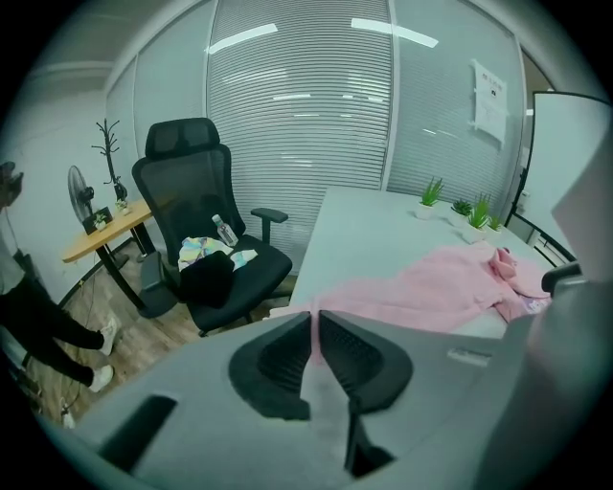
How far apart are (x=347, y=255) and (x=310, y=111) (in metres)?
0.779

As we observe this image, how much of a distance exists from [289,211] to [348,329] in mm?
888

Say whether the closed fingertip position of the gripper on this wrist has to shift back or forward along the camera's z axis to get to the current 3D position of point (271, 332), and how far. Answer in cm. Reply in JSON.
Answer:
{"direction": "back", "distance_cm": 3.9}

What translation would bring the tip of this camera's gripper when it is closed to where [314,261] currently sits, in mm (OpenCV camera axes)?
(-2, -24, 112)

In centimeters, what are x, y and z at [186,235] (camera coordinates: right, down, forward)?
(-64.4, -3.5, 61.2)

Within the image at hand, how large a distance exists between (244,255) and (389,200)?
0.715 metres

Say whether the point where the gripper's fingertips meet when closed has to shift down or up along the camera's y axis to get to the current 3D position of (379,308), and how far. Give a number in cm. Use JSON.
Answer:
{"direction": "down", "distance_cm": 2.2}

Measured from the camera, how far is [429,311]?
0.141 metres

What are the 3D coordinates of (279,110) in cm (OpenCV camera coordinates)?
(-16.9, -70.3, 59.9)

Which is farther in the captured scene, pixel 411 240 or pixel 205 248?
pixel 205 248

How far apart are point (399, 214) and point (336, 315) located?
42.3 centimetres

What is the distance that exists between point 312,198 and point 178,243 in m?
0.779

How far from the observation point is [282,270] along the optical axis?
66.7cm

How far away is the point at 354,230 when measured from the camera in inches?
12.23

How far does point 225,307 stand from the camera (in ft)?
1.571

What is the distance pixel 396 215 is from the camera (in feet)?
1.302

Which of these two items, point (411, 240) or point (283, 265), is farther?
point (283, 265)

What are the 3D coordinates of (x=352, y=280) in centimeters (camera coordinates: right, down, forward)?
(5.6, 5.2, 18.7)

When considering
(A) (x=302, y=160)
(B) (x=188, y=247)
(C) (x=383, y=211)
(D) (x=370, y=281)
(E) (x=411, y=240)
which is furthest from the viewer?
(A) (x=302, y=160)

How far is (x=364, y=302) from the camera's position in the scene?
6.04 inches

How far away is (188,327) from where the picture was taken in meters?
0.766

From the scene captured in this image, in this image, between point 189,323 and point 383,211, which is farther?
point 189,323

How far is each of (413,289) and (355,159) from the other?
735mm

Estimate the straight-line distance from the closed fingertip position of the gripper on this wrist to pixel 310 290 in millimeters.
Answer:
67

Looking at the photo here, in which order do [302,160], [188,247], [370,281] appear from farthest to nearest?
[302,160]
[188,247]
[370,281]

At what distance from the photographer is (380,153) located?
648mm

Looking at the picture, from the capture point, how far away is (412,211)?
1.430 ft
